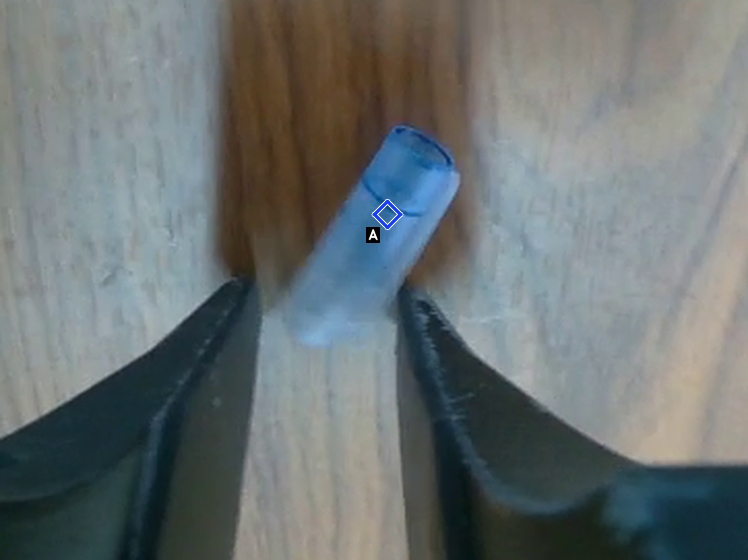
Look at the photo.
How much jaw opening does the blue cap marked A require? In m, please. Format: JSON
{"result_m": 0.015}

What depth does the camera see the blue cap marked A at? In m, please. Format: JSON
{"result_m": 0.133}

